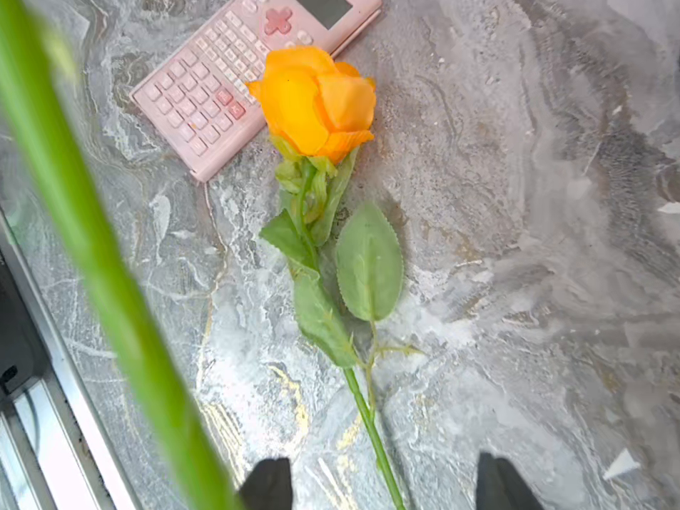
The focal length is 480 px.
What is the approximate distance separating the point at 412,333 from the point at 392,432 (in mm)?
50

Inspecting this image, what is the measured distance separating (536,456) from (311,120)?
203 mm

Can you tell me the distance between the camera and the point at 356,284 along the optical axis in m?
0.26

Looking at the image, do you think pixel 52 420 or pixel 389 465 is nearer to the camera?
pixel 389 465

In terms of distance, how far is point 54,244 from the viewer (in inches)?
13.29

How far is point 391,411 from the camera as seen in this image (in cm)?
27.1

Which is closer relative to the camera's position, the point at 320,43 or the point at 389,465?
the point at 389,465

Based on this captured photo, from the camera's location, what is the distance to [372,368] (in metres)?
0.28

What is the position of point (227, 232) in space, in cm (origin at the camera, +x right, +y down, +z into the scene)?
(-7.0, -1.5, 31.2)

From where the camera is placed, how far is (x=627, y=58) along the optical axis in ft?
0.90

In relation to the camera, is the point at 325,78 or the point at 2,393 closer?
the point at 325,78

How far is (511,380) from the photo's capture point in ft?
0.85

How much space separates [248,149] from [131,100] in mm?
86

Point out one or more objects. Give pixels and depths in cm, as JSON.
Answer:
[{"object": "pink calculator", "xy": [251, 55], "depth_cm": 31.2}]

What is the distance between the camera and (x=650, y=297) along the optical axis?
25.0 centimetres

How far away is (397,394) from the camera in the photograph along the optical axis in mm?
272

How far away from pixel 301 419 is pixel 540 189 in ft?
0.61

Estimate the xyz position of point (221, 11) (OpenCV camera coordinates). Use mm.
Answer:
(-80, -157, 326)
